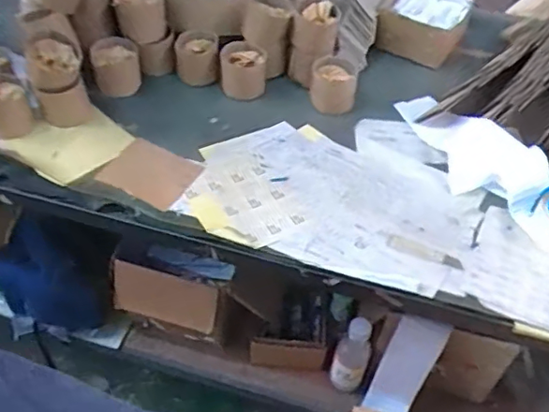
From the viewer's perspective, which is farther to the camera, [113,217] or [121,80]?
[121,80]

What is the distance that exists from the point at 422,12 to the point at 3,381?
106.5 cm

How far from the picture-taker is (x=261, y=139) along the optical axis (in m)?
0.984

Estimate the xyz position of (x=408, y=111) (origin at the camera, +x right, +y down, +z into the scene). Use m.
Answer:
(0.248, -0.174, 1.054)

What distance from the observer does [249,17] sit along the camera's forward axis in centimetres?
103.3

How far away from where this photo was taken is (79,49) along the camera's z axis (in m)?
0.990

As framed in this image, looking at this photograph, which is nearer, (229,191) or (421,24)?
(229,191)

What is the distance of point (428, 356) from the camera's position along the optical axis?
101.5 centimetres

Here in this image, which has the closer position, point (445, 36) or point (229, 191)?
point (229, 191)

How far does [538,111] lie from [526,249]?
27.3cm

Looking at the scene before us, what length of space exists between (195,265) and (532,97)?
682mm

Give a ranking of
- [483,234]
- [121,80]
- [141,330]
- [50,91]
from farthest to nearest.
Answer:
[141,330] → [121,80] → [50,91] → [483,234]

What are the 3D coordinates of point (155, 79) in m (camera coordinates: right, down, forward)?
(-0.229, -0.243, 1.092)

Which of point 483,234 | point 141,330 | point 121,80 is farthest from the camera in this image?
point 141,330

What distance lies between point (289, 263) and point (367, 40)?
56.2cm

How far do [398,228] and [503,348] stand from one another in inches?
12.22

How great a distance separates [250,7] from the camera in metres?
1.042

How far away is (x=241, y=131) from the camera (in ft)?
3.447

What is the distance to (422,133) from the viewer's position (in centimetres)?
99.5

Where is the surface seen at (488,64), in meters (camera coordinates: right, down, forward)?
(0.408, -0.270, 1.087)

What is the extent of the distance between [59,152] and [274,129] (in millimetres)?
362

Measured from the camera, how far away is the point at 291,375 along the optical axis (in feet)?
3.762

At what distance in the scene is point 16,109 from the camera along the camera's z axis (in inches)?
38.59
